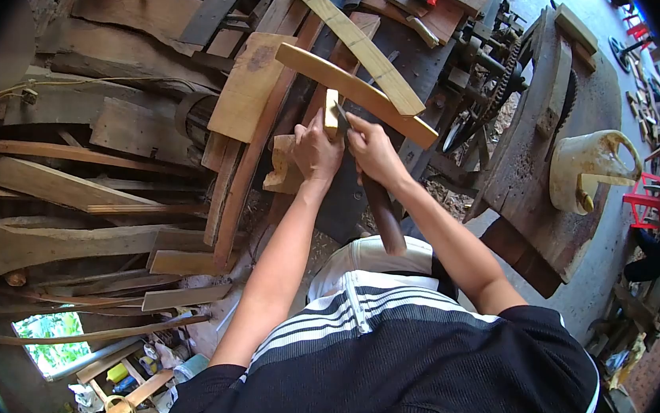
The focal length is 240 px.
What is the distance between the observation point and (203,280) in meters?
1.582

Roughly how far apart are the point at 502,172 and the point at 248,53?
24.50 inches

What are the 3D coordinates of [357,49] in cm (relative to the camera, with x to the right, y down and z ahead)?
(5.5, -31.4, 41.2)

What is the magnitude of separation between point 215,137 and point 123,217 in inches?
32.86

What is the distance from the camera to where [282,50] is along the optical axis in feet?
1.408

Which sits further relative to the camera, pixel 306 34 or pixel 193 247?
pixel 193 247

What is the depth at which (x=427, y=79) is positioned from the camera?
440 mm

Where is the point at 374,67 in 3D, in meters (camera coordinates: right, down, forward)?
(0.084, -0.264, 0.402)

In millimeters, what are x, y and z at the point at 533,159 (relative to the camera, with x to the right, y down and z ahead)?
(405, -99, 352)

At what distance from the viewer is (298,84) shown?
491mm

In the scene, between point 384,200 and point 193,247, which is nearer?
point 384,200

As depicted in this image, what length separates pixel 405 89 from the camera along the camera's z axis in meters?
0.387

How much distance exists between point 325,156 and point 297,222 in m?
0.122

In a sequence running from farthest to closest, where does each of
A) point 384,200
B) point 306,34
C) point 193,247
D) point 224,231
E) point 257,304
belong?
point 193,247 > point 224,231 > point 306,34 > point 384,200 > point 257,304

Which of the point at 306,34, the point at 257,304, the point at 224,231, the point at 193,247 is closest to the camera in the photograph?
the point at 257,304

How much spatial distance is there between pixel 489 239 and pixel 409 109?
0.291 m

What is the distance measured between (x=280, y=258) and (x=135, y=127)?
3.674 feet

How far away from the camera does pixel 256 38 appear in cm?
48.6

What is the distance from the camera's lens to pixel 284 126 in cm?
49.3

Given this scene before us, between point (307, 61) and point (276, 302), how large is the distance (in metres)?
0.450

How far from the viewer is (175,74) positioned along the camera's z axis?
102.1 centimetres

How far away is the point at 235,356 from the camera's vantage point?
0.207 metres
